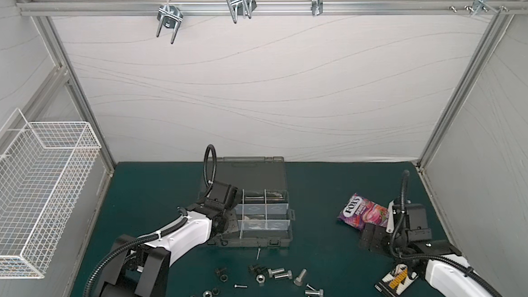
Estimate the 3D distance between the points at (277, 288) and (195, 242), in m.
0.381
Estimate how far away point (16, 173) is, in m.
0.740
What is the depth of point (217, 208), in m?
0.773
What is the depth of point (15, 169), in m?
0.735
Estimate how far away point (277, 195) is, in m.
1.136
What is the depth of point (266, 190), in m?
1.099
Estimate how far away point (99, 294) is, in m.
0.509
